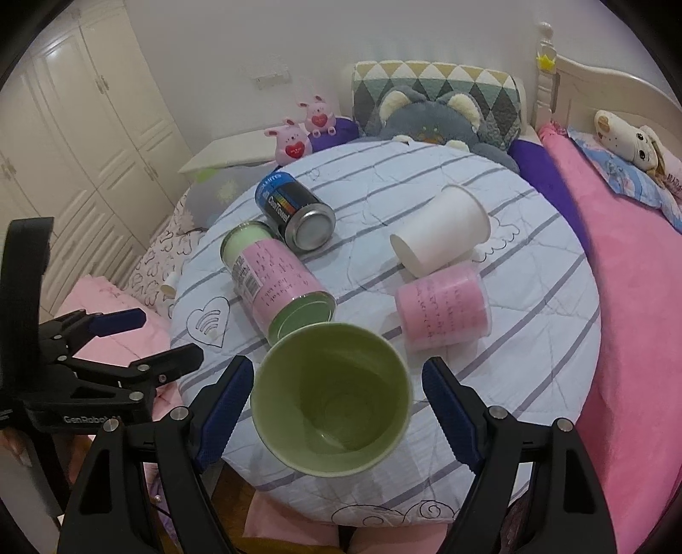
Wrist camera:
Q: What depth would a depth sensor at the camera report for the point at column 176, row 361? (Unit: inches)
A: roughly 5.2 inches
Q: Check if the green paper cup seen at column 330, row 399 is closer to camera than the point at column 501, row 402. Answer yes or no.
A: yes
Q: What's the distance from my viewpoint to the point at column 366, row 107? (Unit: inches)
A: roughly 33.2 inches
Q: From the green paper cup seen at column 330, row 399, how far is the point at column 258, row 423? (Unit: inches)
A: roughly 1.8 inches
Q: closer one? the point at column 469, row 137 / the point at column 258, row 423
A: the point at column 258, row 423
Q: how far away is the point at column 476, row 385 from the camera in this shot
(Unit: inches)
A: roughly 7.3 inches
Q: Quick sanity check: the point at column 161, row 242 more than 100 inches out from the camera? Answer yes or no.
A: no
